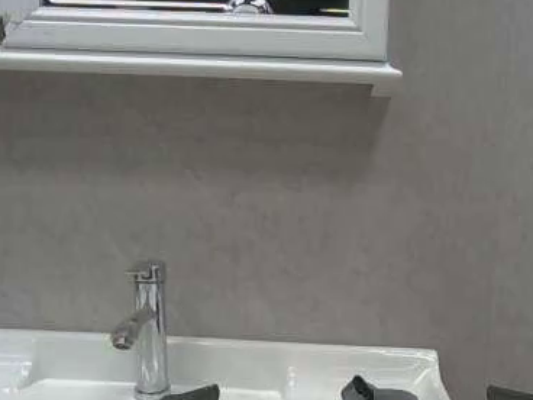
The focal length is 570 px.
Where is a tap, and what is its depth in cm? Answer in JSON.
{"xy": [151, 386], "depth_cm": 78.3}
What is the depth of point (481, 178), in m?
0.823
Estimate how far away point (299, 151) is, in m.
0.820
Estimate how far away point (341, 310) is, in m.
0.848
